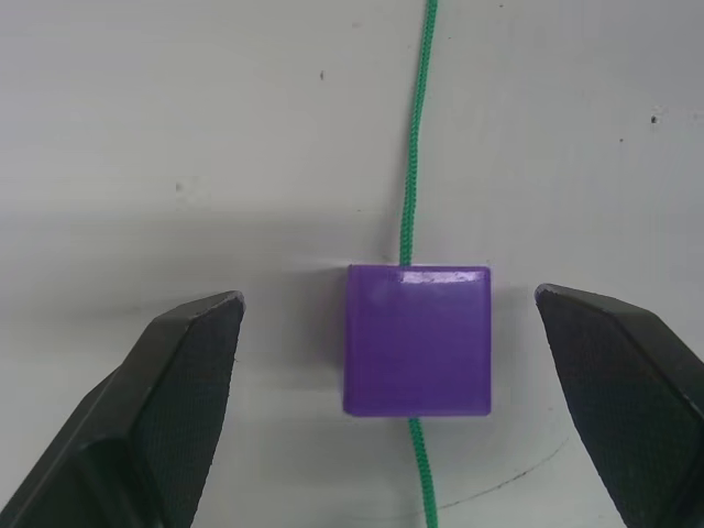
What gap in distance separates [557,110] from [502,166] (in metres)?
0.025

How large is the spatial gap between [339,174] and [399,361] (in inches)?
2.18

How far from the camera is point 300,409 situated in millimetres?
113

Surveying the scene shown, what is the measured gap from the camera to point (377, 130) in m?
0.121

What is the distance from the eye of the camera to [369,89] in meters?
0.121

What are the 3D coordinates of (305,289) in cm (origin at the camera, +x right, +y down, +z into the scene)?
(-1.2, 0.7, 11.8)

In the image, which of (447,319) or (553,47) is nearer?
(447,319)

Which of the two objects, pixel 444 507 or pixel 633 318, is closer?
pixel 633 318

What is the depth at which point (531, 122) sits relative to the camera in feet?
0.410

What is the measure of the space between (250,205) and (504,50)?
8.6cm

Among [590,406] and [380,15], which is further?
[380,15]

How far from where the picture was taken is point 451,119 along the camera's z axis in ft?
0.403

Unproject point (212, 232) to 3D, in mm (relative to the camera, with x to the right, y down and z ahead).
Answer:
(-38, -8, 118)

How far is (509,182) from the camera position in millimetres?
123

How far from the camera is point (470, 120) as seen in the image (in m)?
0.123

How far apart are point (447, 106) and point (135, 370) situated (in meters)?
0.103

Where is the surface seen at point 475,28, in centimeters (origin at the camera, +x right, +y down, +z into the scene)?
(3.6, -6.8, 12.5)

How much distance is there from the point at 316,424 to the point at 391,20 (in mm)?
113

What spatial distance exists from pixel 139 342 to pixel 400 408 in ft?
0.171

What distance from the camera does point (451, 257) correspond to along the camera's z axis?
0.396 ft

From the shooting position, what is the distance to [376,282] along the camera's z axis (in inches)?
3.57
